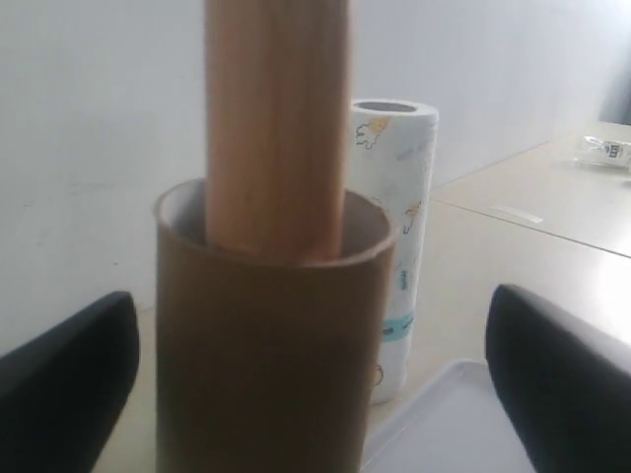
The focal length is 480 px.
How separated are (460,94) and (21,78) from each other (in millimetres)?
715

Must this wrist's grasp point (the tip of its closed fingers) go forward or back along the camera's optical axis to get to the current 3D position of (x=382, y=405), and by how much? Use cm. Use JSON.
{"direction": "forward", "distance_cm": 29.2}

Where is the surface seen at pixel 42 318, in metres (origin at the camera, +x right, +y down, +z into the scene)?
(-0.242, 0.093, 0.438)

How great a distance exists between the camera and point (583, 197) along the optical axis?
0.933m

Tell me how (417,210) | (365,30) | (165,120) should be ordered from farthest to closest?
(365,30) > (165,120) > (417,210)

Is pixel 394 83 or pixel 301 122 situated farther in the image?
pixel 394 83

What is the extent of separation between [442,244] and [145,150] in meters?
0.440

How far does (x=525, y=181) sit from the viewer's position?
1011 mm

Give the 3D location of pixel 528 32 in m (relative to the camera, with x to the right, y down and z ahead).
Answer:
(0.437, -0.370, 0.994)

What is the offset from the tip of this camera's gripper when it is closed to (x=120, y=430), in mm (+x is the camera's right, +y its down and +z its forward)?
(-147, 131, 251)

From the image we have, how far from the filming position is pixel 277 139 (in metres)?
0.078

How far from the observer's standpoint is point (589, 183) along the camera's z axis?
1014 millimetres

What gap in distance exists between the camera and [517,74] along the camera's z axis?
1.023 m

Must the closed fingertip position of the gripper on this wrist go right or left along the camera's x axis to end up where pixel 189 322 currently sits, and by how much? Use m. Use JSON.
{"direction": "left", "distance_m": 0.024}

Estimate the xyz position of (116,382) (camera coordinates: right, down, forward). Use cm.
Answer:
(-4.4, 3.7, 10.9)

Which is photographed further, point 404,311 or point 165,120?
point 165,120

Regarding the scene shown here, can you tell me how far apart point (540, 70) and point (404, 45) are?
22.11 inches

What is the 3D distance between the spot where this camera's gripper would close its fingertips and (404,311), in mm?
286

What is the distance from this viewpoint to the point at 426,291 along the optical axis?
23.12 inches

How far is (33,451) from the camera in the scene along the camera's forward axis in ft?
0.255

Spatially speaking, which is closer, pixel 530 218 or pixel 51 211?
pixel 51 211

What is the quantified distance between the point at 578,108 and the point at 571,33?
306 mm

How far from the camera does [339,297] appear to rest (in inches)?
3.41

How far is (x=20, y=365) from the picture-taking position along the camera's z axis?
0.078 meters

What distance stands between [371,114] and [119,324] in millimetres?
261

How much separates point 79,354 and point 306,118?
62 millimetres

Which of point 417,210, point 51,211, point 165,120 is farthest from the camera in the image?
point 165,120
